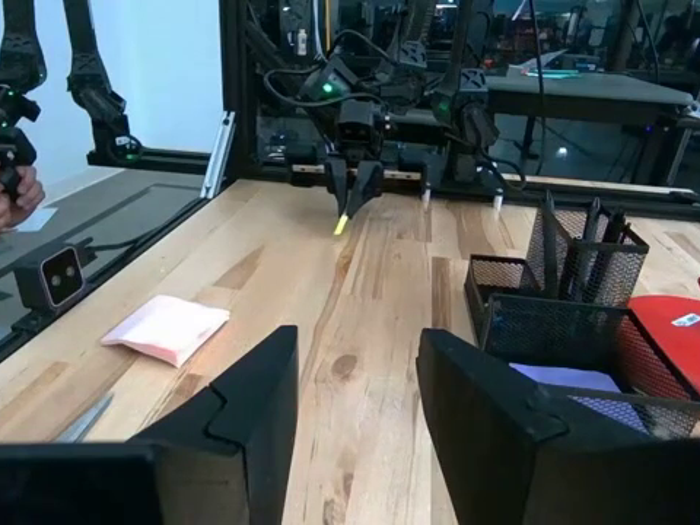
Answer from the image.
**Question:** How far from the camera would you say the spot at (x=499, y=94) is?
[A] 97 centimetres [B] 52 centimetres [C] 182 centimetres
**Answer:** A

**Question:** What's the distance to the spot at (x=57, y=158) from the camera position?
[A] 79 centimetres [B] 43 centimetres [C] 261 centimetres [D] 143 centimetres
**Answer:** C

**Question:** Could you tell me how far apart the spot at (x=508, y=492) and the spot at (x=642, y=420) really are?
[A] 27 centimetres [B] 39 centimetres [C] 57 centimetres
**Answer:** A

